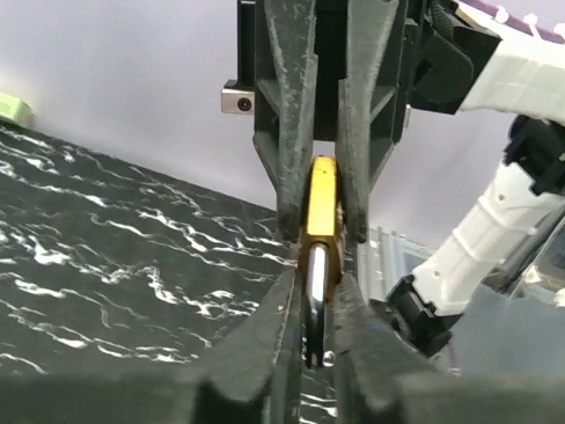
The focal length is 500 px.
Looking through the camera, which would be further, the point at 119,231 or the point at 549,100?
the point at 119,231

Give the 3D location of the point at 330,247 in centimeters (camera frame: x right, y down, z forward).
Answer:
(1.3, 0.9, 13.1)

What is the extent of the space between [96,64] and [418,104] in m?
0.614

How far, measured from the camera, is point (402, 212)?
89.5cm

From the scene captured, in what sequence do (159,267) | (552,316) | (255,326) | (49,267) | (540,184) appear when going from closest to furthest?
(255,326) → (540,184) → (49,267) → (159,267) → (552,316)

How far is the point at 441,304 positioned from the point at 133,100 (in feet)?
1.812

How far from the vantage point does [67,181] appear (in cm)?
75.1

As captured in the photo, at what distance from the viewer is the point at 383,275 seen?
0.829m

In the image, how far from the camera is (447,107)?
31.1 centimetres

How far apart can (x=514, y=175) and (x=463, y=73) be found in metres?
0.240

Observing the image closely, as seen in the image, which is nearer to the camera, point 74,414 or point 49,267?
point 74,414

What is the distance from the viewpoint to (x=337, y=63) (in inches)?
6.57

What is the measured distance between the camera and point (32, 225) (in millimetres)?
671

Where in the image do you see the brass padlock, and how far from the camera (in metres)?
(322, 196), 0.139 metres

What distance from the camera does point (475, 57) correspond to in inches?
12.00

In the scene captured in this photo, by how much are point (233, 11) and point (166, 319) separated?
1.384 ft

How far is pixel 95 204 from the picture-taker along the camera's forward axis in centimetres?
73.4

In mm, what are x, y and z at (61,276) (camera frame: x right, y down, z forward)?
(-264, 78, 624)
